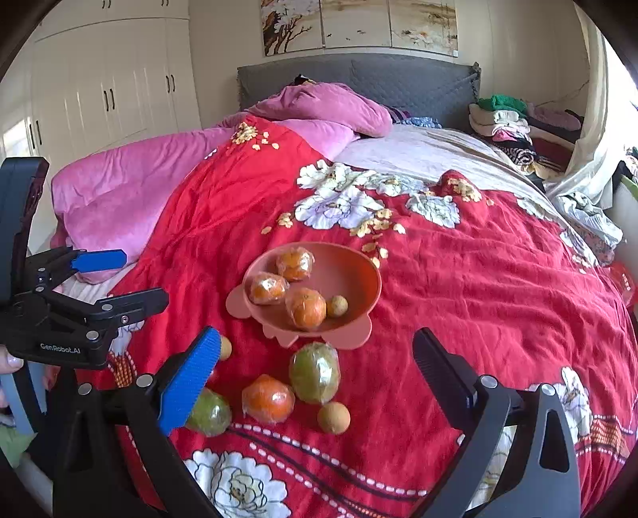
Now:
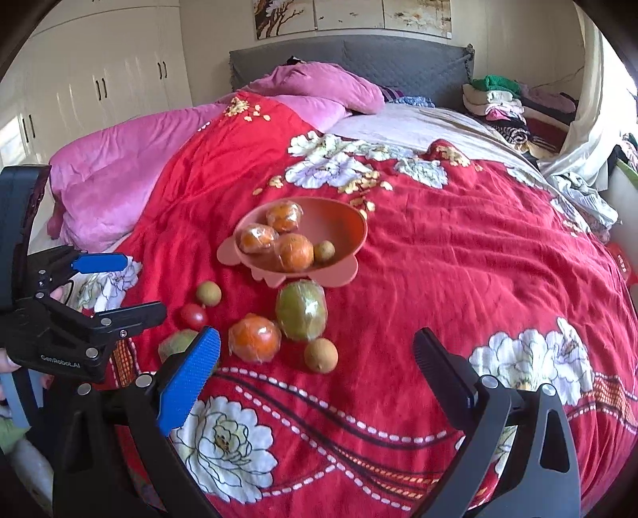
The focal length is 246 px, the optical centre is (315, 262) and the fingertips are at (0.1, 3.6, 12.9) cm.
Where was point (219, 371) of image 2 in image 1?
[232, 427]
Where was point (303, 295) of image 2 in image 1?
[317, 362]
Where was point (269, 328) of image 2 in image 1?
[283, 393]
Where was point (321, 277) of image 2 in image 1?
[335, 339]
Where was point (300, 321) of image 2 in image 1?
[314, 388]
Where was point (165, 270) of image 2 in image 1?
[172, 315]
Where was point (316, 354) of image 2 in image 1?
[329, 419]
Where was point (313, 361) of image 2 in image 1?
[326, 425]
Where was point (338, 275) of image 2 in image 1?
[352, 337]
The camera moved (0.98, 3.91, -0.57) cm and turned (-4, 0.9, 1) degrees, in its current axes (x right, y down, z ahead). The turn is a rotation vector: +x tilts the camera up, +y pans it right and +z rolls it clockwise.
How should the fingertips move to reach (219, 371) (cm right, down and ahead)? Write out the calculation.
In image 1: (232, 427)
Lens distortion: too large to triangulate
Depth ≈ 18.1 cm
Right of the camera ≈ -8.1 cm
Down from the camera ≈ 9.1 cm
From the fingertips = (right, down, depth) − fingertips = (-8.1, 9.1, 18.1) − (0.1, 3.6, 12.9) = (-8.2, 5.5, 5.2) cm
If I closed now, would that point be between the fingertips? no
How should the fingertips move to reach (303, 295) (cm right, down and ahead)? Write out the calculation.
In image 1: (317, 362)
Lens distortion: too large to triangulate
Depth ≈ 19.0 cm
Right of the camera = (x − centre x) × depth ÷ focal length = (303 − 315) × 19.0 ÷ 246 = -0.9 cm
Down from the camera = (y − centre y) × depth ÷ focal length = (295 − 262) × 19.0 ÷ 246 = 2.5 cm
From the fingertips = (right, down, depth) − fingertips = (-0.9, 2.5, 19.0) − (0.1, 3.6, 12.9) = (-1.0, -1.1, 6.1) cm
If I closed now, would that point be between the fingertips? no
